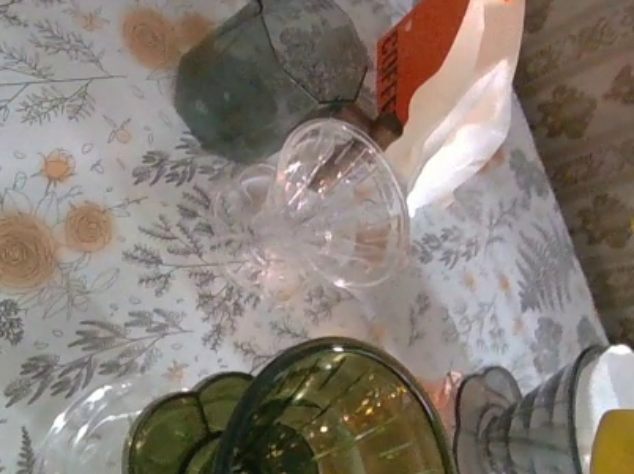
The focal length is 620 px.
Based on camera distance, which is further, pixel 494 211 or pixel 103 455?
pixel 494 211

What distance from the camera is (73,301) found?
0.32 meters

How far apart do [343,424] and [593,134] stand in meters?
0.63

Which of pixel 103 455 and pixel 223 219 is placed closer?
pixel 103 455

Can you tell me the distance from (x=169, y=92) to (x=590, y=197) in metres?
0.57

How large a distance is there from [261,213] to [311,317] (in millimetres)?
81

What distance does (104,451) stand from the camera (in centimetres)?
31.5

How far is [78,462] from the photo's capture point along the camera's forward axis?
0.30 meters

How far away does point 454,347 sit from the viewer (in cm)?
53.4

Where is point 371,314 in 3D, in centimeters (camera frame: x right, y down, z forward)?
(4.1, 5.9, 47.5)

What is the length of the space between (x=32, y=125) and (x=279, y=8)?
6.10 inches

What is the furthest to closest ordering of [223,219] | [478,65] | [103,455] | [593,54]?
1. [593,54]
2. [478,65]
3. [223,219]
4. [103,455]

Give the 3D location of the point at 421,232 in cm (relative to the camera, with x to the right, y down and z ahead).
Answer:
(9.1, -0.4, 54.3)

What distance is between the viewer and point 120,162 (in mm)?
363

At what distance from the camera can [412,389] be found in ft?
0.74

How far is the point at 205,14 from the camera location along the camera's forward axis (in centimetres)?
43.8

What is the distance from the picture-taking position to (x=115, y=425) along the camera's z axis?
32.2 cm

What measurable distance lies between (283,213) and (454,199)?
0.808 ft

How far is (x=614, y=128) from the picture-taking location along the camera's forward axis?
0.73 meters

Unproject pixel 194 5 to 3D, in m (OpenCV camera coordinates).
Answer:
(-0.088, -0.168, 0.434)

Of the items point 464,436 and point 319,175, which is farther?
point 319,175

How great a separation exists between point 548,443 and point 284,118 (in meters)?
0.23

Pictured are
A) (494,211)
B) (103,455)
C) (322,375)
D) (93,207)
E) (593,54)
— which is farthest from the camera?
(593,54)
